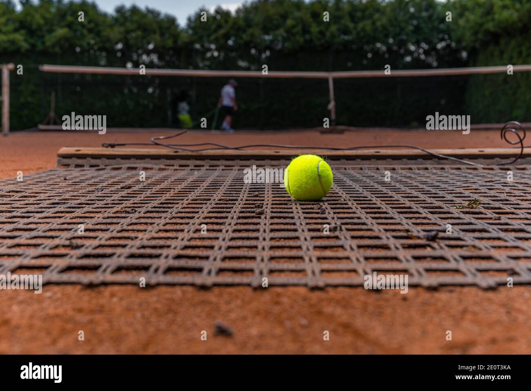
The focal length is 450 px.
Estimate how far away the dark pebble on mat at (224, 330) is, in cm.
109.6
